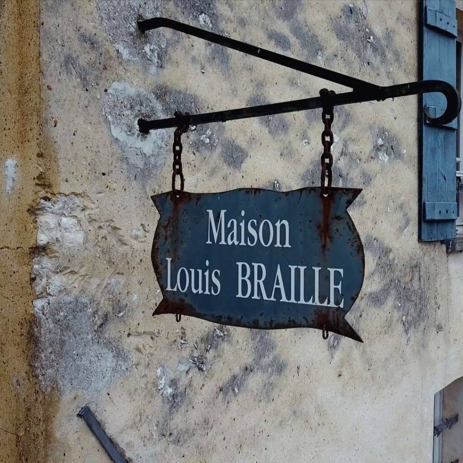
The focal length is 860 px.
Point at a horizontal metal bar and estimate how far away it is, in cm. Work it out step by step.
Location: (318, 103)
Edges: (138, 122), (457, 92)
Size in pixels = √((457 − 138)² + (122 − 92)²) = 320 px
True size ≈ 93.0 cm
Distance from the camera = focal length × true size / size in pixels = 860 × 93.0 / 320 = 249.9 cm
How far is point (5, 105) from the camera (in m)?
2.886
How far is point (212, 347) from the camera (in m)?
3.432
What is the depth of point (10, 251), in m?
2.894
